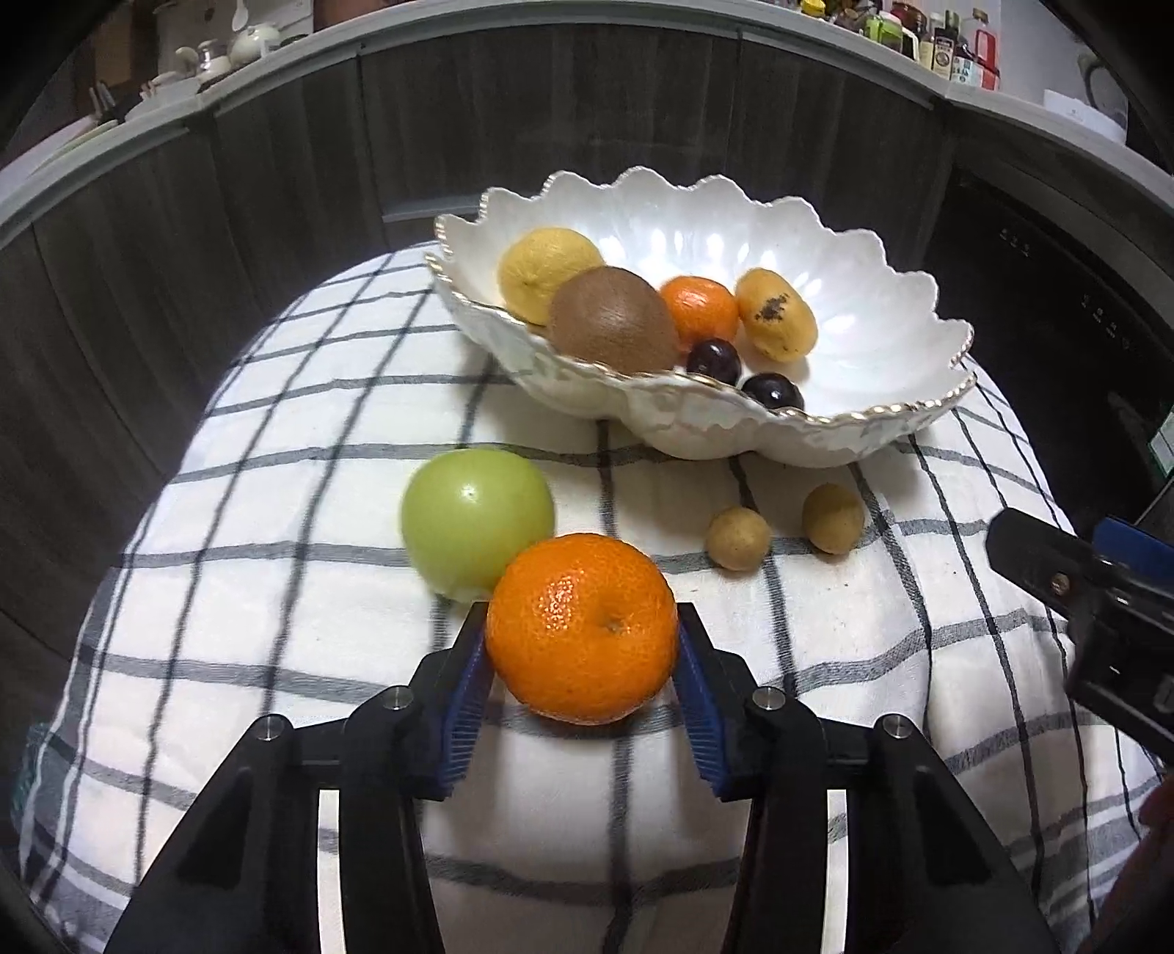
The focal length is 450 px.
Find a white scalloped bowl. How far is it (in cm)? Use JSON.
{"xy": [882, 372], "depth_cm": 20.2}
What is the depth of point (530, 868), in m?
0.092
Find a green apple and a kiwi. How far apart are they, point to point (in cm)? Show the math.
Green apple: pixel (475, 508), depth ≈ 11.9 cm
Kiwi: pixel (609, 319), depth ≈ 16.7 cm
Offset across the image ≈ 8.2 cm
Depth offset = 16.7 − 11.9 = 4.8 cm
Distance = √(offset across the image² + depth offset²) = √(8.2² + 4.8²) = 9.5 cm
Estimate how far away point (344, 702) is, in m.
0.120
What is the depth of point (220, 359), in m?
0.702
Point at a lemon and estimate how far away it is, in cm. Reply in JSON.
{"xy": [548, 256], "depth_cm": 19.4}
